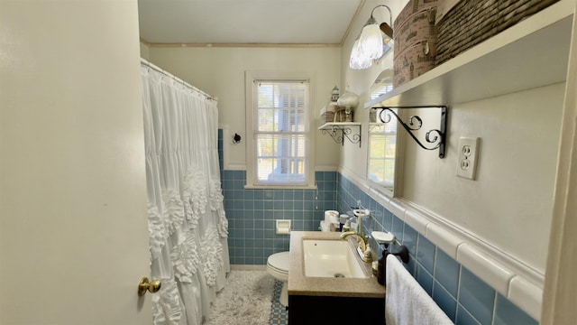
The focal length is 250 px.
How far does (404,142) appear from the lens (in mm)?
1101

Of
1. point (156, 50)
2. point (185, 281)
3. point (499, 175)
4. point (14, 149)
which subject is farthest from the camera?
point (156, 50)

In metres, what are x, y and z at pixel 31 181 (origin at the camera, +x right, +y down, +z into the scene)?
(-0.47, 0.04, 0.45)

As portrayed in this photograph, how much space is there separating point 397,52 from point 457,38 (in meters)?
0.23

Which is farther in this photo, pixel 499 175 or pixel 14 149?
pixel 499 175

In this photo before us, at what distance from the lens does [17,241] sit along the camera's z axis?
43 cm

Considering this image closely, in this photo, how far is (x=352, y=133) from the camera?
197 centimetres

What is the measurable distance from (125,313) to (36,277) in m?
0.35

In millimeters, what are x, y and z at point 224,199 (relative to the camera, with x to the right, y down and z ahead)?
(-683, 397, 2625)

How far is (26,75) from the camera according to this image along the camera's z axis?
44 centimetres

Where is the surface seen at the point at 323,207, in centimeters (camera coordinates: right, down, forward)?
(37, 47, 261)

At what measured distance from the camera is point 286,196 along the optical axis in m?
2.61

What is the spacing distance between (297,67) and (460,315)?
7.61 feet

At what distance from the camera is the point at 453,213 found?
755 millimetres

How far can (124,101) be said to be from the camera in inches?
28.6

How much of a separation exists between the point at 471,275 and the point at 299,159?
203 centimetres

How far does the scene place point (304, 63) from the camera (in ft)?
8.21

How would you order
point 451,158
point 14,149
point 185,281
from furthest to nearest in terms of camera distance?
point 185,281
point 451,158
point 14,149

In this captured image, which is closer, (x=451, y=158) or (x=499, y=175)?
(x=499, y=175)

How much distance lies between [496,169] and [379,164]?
736 millimetres

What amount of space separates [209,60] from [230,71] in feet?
0.79

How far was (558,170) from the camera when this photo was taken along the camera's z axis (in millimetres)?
243
